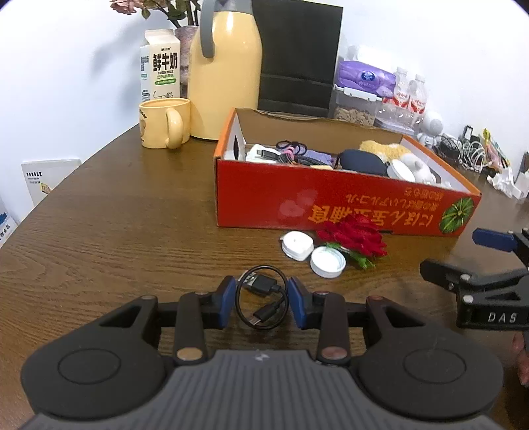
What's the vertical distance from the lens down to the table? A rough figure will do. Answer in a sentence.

The camera is at 15 centimetres.

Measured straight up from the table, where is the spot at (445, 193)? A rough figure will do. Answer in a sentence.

Its height is 6 centimetres.

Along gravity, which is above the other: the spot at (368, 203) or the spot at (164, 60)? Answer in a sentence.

The spot at (164, 60) is higher.

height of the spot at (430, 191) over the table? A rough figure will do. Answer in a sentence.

Its height is 6 centimetres.

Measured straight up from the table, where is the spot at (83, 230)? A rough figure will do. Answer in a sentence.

Its height is 0 centimetres.

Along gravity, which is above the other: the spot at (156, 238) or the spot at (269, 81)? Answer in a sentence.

The spot at (269, 81) is higher.

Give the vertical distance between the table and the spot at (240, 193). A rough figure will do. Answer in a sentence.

Its height is 4 centimetres.

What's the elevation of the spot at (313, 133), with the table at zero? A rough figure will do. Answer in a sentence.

Its height is 4 centimetres.

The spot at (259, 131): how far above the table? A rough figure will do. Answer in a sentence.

It's 3 centimetres up.

